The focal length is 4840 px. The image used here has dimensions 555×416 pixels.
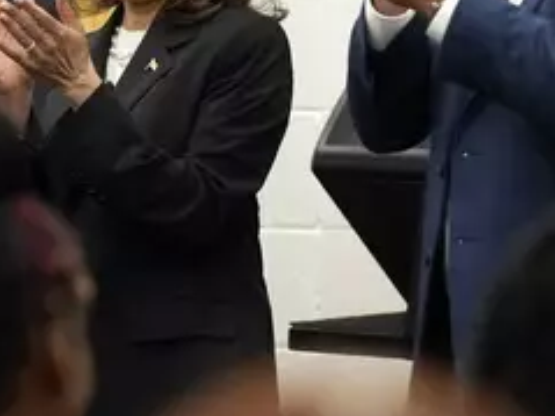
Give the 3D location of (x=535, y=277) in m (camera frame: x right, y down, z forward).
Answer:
(0.15, 0.04, 2.73)

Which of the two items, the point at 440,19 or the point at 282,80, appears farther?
the point at 282,80

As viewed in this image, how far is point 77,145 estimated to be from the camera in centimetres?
568

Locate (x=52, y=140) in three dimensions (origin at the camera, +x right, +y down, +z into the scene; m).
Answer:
(-0.27, -0.08, 5.73)

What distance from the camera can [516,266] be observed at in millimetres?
2775

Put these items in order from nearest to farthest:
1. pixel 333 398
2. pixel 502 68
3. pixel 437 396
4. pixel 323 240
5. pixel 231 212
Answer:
pixel 333 398, pixel 437 396, pixel 502 68, pixel 231 212, pixel 323 240

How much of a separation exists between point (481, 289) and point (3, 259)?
2165 mm

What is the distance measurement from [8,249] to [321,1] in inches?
187

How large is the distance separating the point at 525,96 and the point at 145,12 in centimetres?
120

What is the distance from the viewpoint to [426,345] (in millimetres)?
5391

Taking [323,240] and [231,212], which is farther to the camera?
[323,240]

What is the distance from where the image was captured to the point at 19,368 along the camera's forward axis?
10.1 feet

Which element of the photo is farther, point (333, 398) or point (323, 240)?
point (323, 240)

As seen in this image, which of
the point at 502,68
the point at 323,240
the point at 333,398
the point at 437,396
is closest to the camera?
the point at 333,398

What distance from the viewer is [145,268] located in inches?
231

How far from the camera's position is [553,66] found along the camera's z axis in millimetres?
4999

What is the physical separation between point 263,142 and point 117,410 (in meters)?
0.42

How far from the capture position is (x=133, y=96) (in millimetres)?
5982

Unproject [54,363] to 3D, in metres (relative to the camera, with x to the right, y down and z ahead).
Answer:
(-0.14, 0.10, 3.11)

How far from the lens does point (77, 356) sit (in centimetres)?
314

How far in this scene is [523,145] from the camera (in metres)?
5.26

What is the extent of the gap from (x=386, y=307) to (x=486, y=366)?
16.9ft

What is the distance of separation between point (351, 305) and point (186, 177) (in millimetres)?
2141
